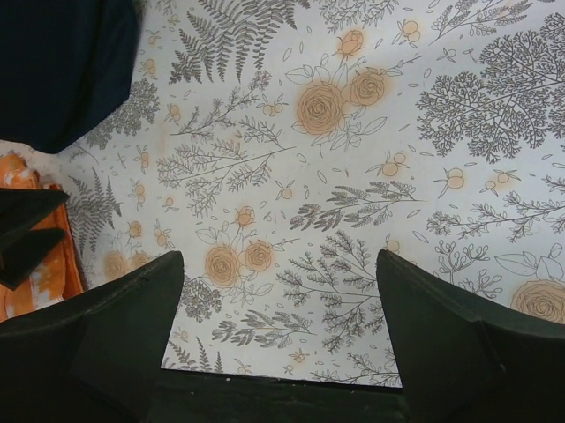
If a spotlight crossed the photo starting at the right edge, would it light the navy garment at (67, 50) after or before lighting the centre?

after

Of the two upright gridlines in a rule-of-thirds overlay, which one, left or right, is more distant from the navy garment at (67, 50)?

right

